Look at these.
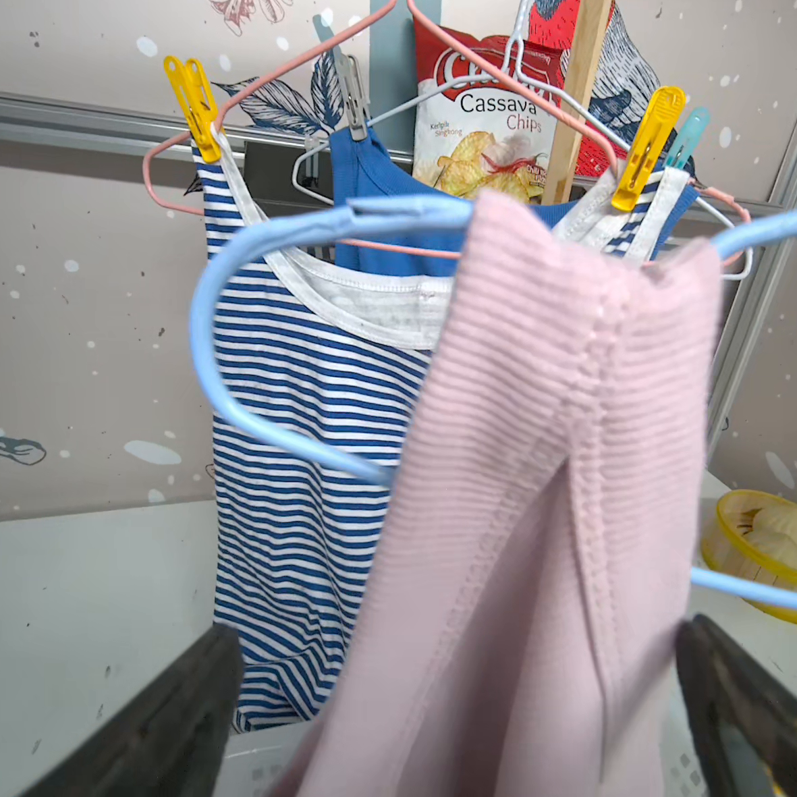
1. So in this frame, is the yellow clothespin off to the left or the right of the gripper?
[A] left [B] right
[B]
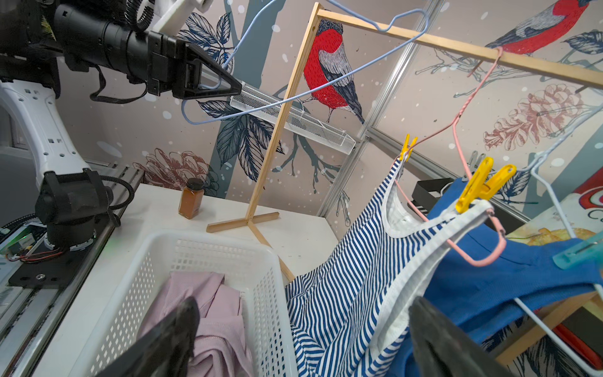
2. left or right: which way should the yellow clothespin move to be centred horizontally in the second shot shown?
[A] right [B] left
[B]
